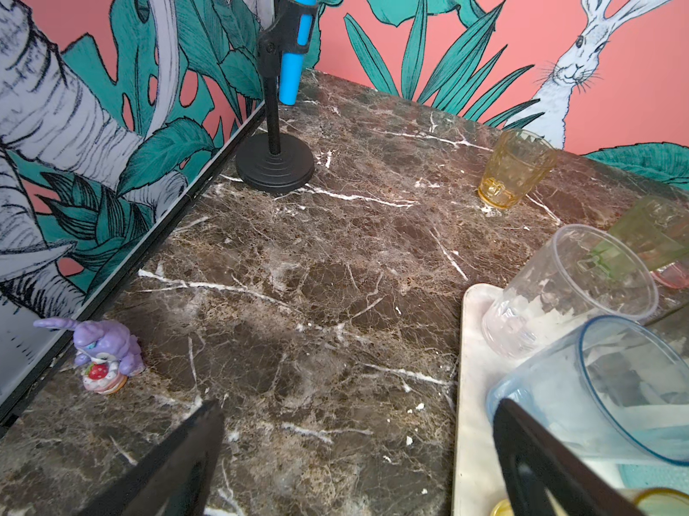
Q: How far off is the surface at column 291, row 41 from the purple figurine at pixel column 102, row 353? (Unit: inches) Number only.
A: 13.1
Q: So is the purple figurine at pixel column 102, row 353 further from the camera than 4.1 in, would you say? Write 1 for yes and 0 for no.
A: 1
Q: Can you tell me whether the surface at column 269, row 194 or the surface at column 113, row 363 is closer to the camera?
A: surface at column 113, row 363
Q: Tell me how far into the scene the surface at column 647, row 417 sits, measured from the camera. (Unit: inches) Number only.
A: 7.9
Q: Guess how far the surface at column 221, row 368 is from the lens. (Unit: inches) Number only.
A: 11.3
